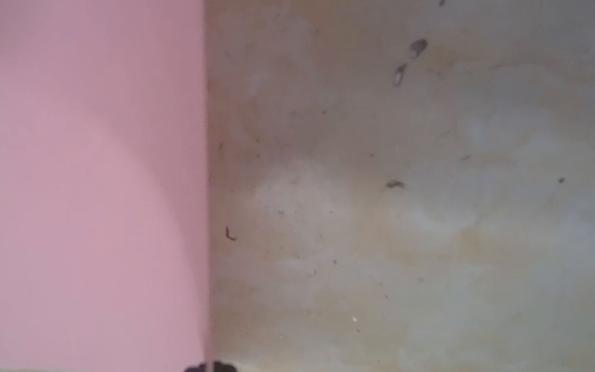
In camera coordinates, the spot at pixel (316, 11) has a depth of 98mm.
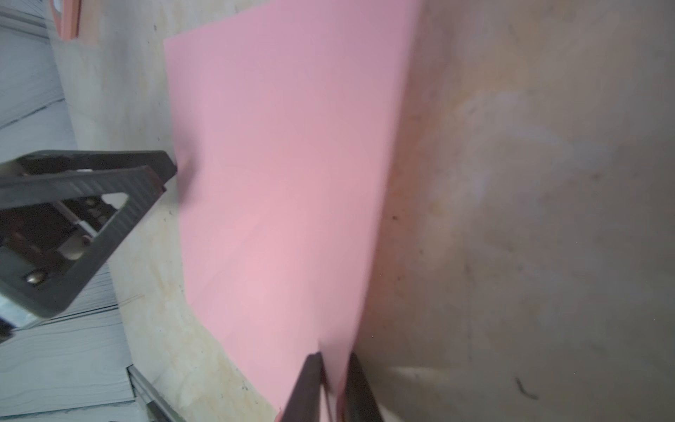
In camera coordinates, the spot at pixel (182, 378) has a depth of 268mm.
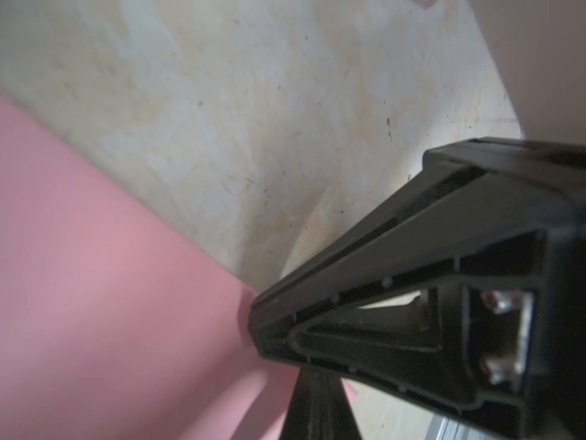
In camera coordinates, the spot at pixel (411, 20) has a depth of 154mm.
